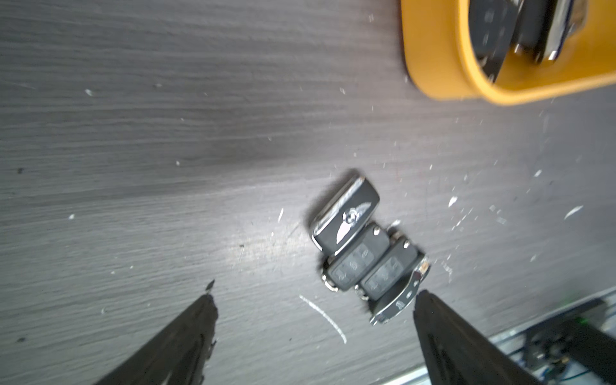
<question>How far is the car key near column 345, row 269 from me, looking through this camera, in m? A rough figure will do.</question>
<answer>approximately 0.18 m</answer>
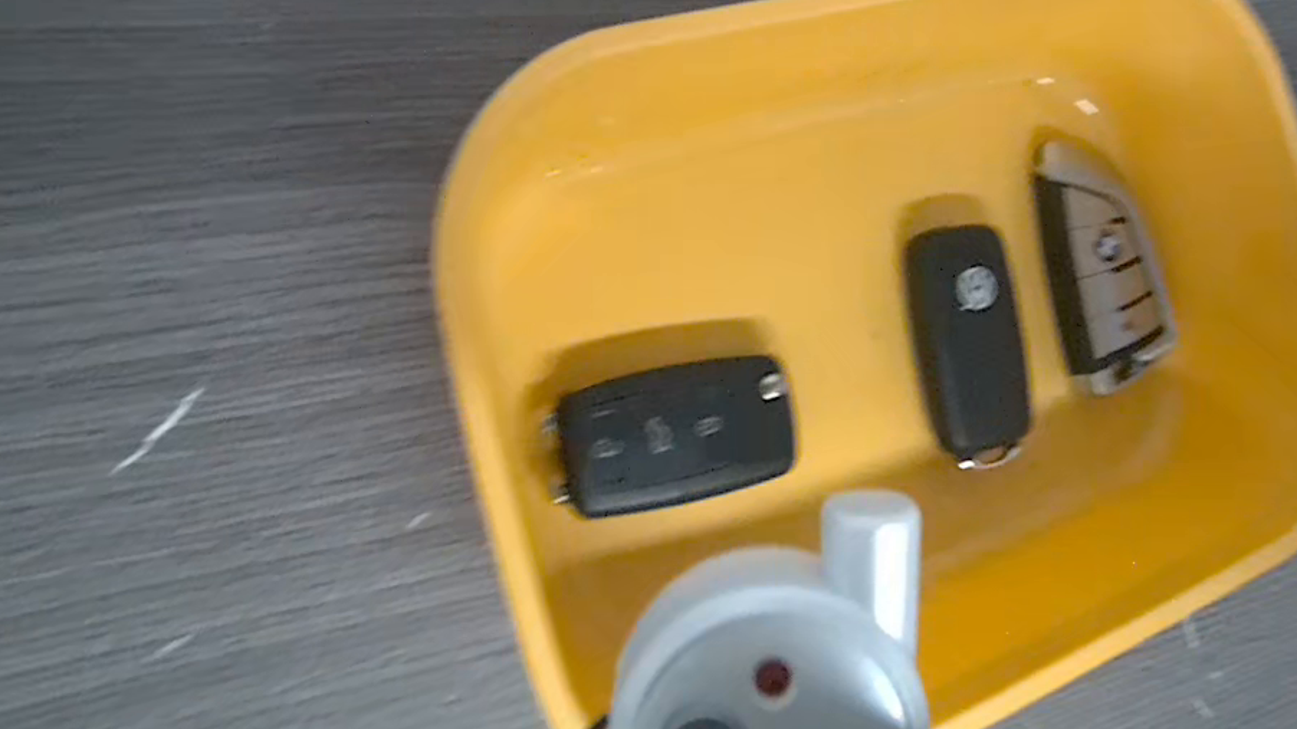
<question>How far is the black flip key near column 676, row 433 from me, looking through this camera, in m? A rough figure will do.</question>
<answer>approximately 0.25 m</answer>
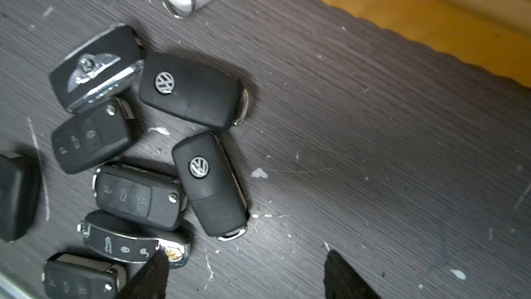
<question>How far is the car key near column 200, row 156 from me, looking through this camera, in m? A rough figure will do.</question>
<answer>approximately 0.13 m</answer>
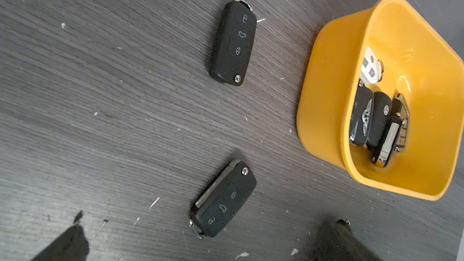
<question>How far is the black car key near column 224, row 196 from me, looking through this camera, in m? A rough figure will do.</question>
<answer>approximately 0.21 m</answer>
